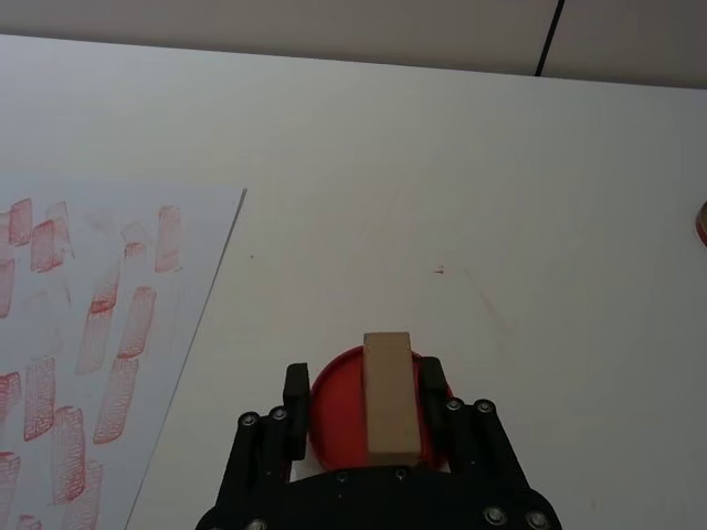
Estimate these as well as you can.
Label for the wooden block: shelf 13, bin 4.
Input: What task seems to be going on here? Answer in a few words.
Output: Stamping red marks on paper
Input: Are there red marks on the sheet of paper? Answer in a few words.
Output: Yes, many red marks.
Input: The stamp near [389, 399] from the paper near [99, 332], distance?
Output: 6 inches
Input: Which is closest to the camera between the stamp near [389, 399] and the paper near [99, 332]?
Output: The stamp
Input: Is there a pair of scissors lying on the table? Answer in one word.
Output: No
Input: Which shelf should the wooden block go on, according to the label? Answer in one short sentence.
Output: The wooden block should go on shelf 13.
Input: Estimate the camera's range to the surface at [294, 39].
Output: 14 inches
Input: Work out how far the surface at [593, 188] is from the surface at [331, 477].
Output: 9 inches
